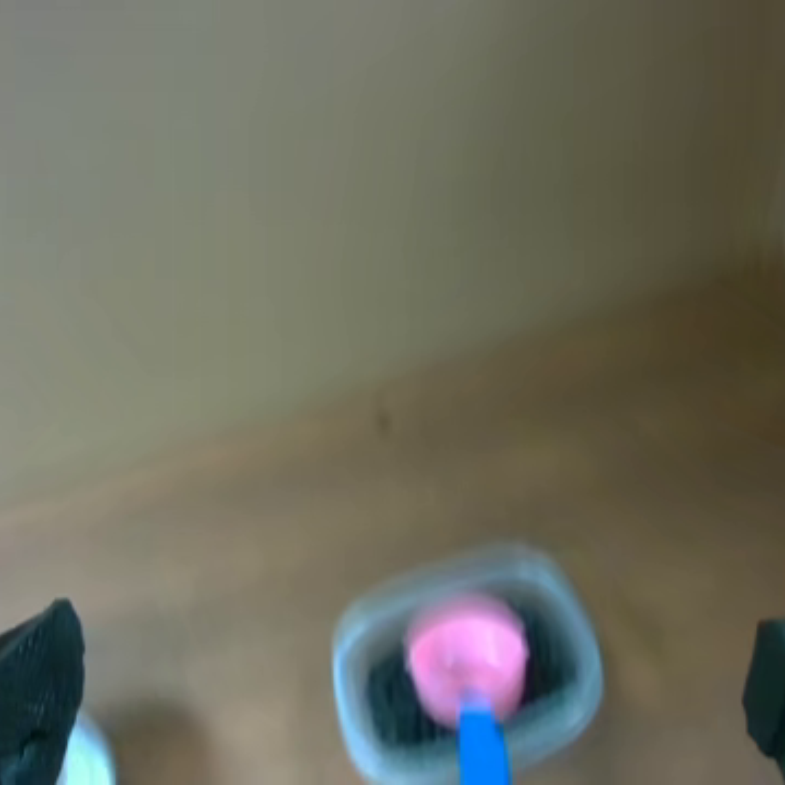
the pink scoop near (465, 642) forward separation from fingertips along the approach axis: 28 cm
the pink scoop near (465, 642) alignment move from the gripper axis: 2 cm right; 27 cm down
